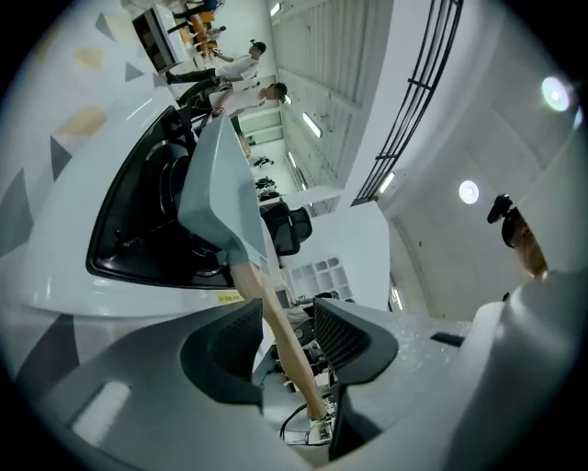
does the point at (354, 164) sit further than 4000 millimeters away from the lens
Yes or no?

No

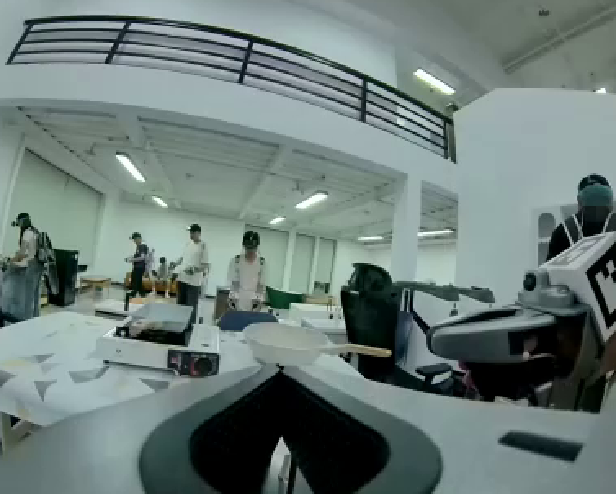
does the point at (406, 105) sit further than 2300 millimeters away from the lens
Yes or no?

Yes

